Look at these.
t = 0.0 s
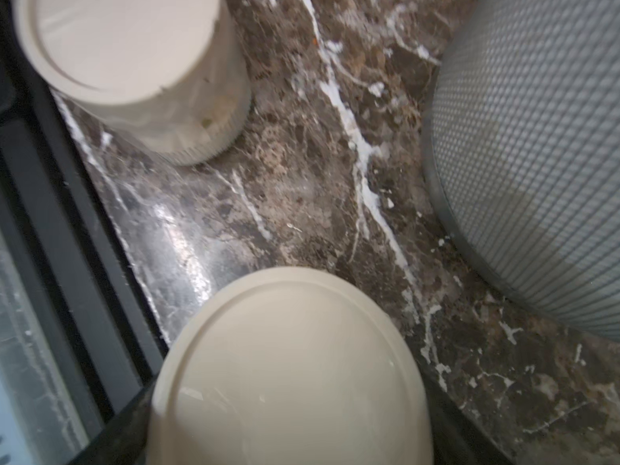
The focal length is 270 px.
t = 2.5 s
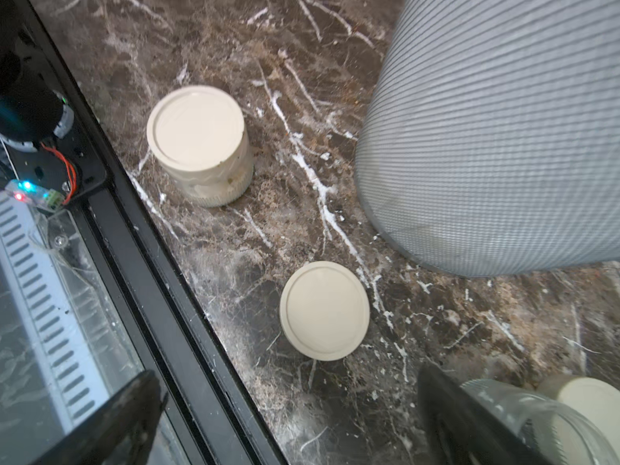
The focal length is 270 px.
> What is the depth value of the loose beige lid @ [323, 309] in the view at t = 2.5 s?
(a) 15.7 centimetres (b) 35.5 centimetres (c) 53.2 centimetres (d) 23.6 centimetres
d
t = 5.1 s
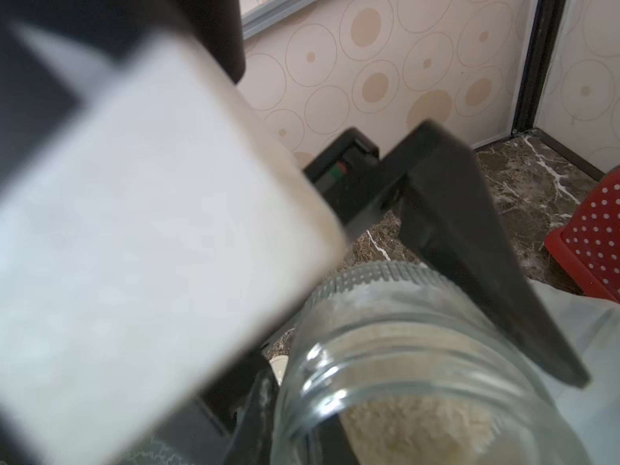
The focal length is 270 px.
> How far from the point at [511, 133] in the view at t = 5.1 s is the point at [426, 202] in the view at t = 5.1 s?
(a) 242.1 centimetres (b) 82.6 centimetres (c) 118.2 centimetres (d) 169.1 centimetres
b
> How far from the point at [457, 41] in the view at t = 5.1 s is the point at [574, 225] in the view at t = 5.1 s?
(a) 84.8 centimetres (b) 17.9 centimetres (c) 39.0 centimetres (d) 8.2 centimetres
c
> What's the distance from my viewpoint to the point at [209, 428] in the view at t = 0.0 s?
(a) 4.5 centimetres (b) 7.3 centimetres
b
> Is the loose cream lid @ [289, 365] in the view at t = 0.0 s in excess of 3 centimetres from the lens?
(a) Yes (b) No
a
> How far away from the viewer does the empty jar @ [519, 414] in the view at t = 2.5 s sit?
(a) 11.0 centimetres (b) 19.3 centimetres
b
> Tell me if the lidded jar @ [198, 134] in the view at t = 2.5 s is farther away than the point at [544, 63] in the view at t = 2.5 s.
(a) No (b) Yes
b
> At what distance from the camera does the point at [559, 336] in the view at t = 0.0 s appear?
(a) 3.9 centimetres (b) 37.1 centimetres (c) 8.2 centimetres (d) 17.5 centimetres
d
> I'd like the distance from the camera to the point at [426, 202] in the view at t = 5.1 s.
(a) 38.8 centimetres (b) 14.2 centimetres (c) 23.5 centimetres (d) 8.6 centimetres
d
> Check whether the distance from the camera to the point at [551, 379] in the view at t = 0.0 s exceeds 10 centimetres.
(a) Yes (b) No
a
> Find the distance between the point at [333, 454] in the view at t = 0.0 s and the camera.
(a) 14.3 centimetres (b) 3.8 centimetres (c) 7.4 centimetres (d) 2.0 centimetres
c
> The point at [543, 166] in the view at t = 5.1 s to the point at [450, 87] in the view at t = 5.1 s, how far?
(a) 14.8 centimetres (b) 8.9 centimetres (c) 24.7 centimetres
c
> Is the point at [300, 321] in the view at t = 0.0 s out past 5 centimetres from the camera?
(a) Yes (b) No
a
